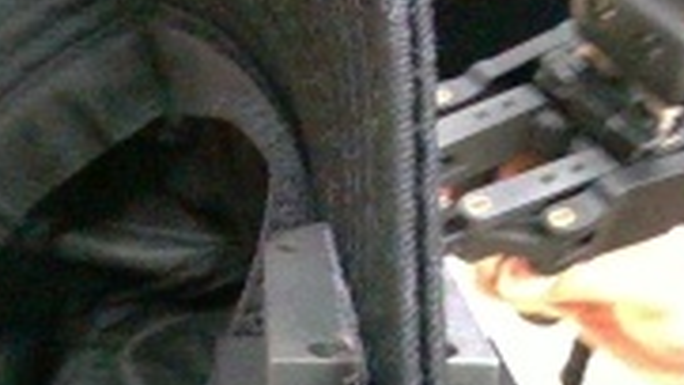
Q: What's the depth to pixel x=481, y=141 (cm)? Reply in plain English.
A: Pixel x=481, y=141 sits 25.4 cm from the camera.
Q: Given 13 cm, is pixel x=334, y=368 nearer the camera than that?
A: Yes.
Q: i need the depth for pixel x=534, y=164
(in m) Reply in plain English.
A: Pixel x=534, y=164 sits 0.265 m from the camera.
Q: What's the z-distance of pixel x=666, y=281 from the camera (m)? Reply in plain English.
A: Along the camera's viewing axis, pixel x=666, y=281 is 0.291 m out.
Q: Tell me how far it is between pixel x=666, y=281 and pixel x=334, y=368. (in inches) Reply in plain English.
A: From pixel x=666, y=281 to pixel x=334, y=368 it is 9.5 in.
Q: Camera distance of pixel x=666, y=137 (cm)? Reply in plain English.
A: From the lens, pixel x=666, y=137 is about 24.0 cm away.
